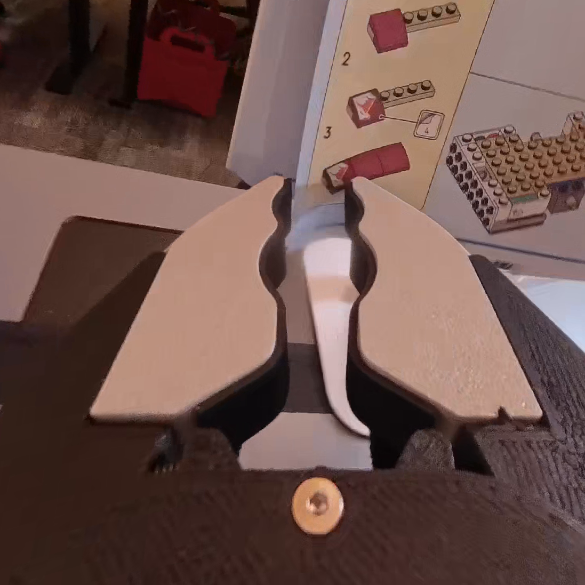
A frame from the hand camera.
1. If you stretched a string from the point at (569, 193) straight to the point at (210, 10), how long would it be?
186.7 cm.
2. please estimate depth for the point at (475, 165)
14.3 cm.
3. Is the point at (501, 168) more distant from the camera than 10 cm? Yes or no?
Yes.
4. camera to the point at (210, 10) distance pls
158.3 cm.
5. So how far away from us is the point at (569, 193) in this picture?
15.8 cm.
